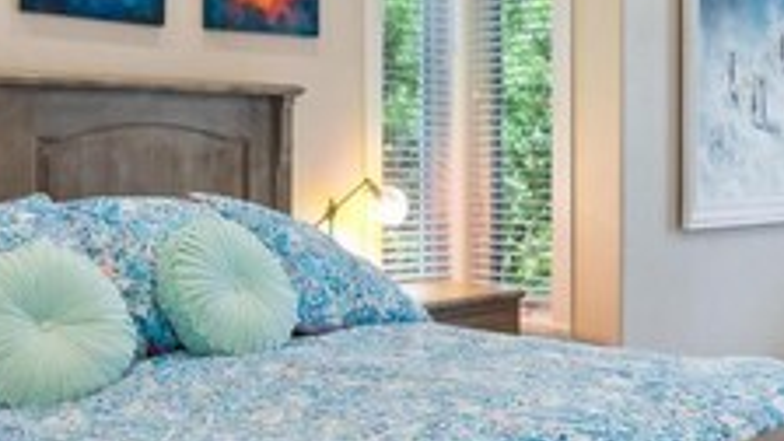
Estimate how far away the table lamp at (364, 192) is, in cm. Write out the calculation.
Edges: (318, 217), (411, 213)
True span ≈ 32.2 cm
Span in pixels = √((411 - 318)² + (217 - 213)²) = 93 px
Focal length ≈ 1210 px
Distance = focal length × true span / span in pixels = 1210 × 32.2 / 93 = 418.9 cm
